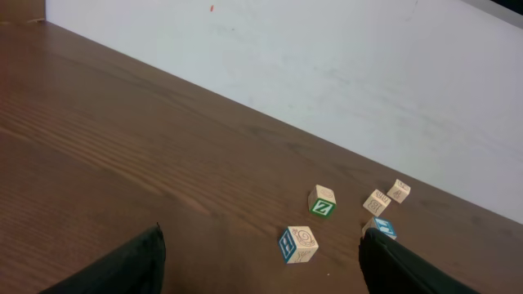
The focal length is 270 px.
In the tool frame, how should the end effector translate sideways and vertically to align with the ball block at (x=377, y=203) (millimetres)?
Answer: Right by 186 mm and down by 203 mm.
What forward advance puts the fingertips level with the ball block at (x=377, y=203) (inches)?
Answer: 11.0 in.
